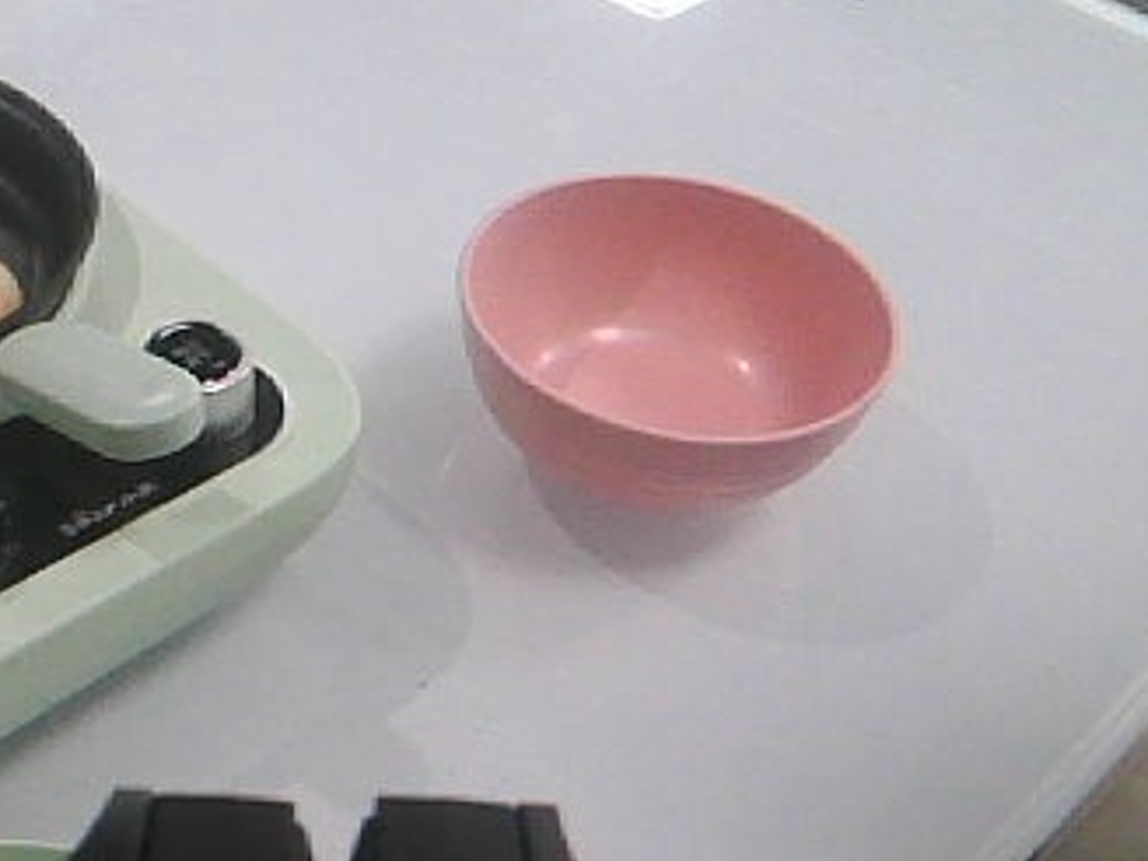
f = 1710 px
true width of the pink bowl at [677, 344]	13.3cm
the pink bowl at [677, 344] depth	58.0cm
